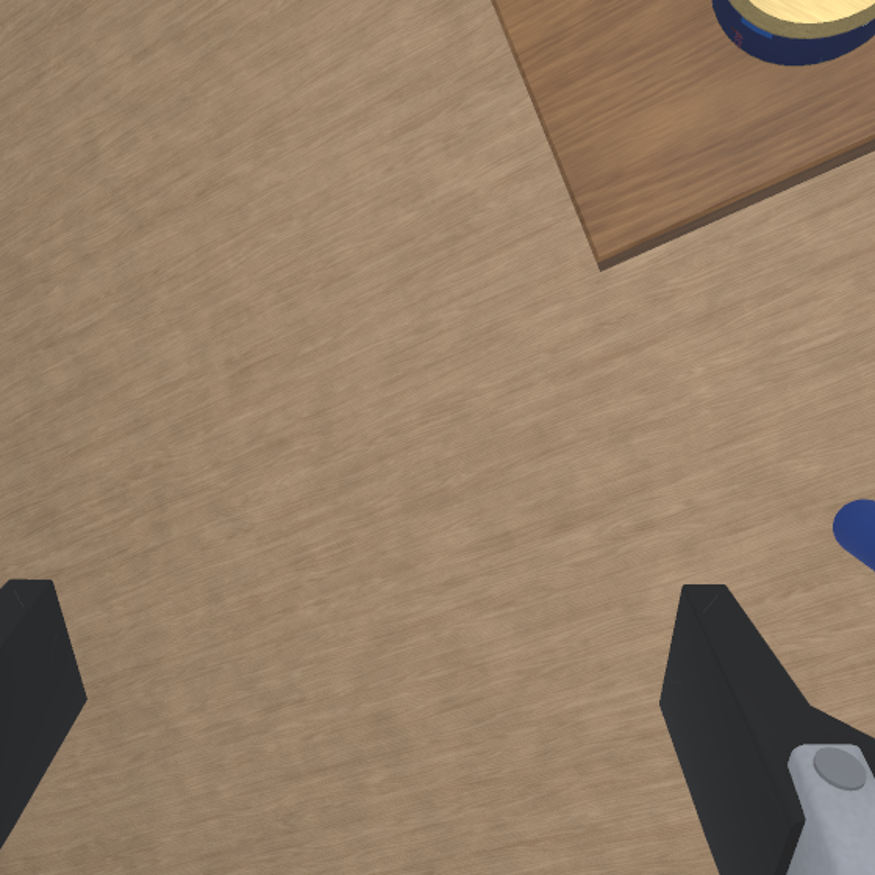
[request] How far is it, along the gripper's heading, from the fingertips to the surface at <664, 28>? Answer in centimeters.
[reply] about 32.2 centimetres
[request] How should the TCP move vertically in its camera image, up or down, to point straight at the surface at <664, 28>?
[reply] up
